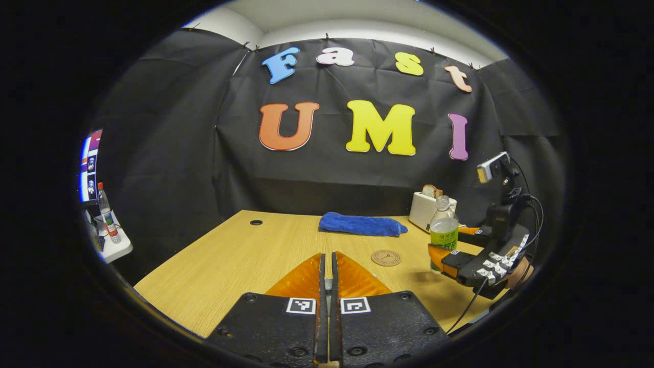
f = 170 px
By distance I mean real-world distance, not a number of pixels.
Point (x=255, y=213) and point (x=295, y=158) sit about 0.361 m from each other.
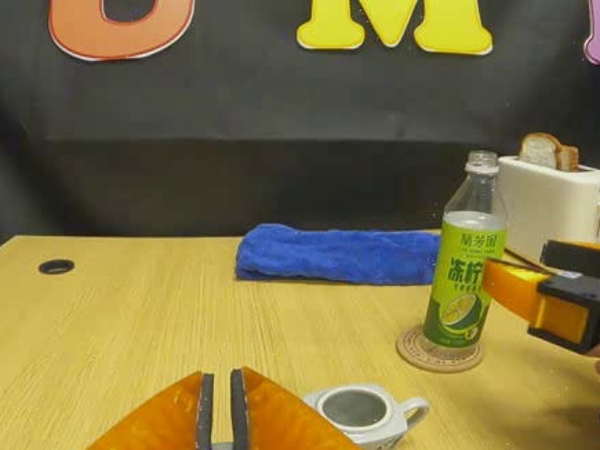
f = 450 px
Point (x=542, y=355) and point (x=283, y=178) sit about 0.490 m from each other.
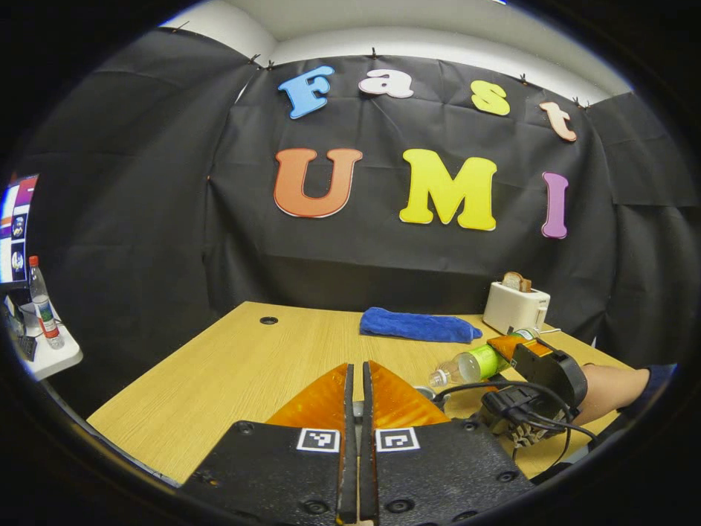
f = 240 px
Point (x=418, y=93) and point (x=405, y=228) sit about 0.688 m from each other.
